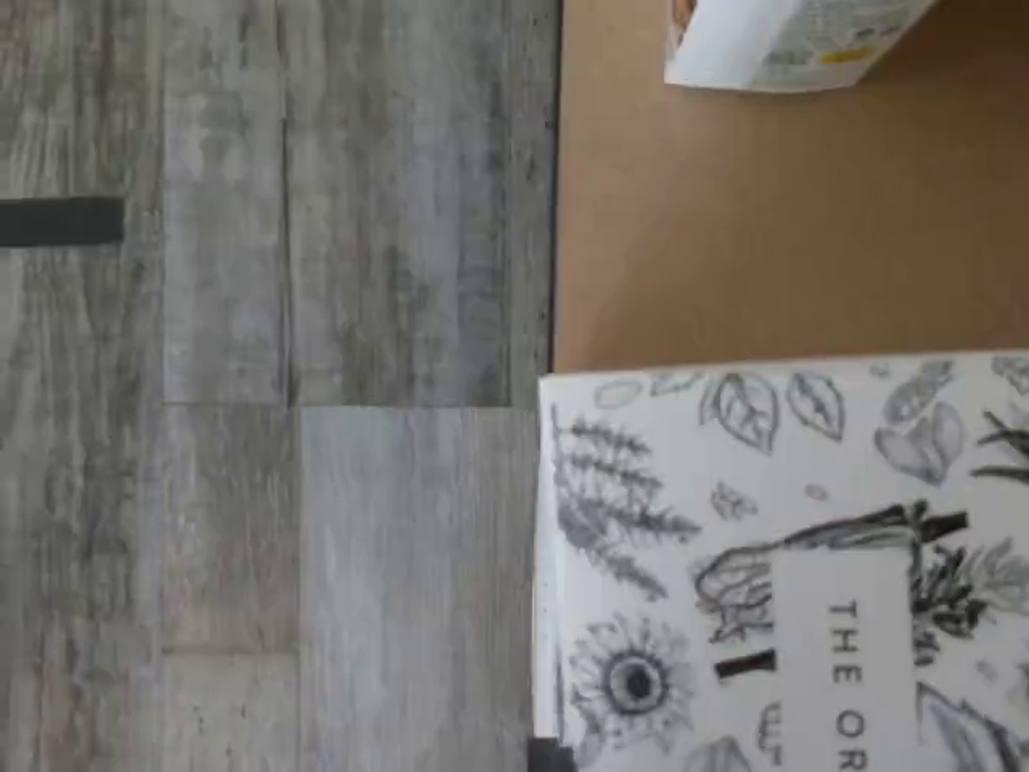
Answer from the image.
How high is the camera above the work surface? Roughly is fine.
30 cm.

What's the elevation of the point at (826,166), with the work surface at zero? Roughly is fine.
0 cm.

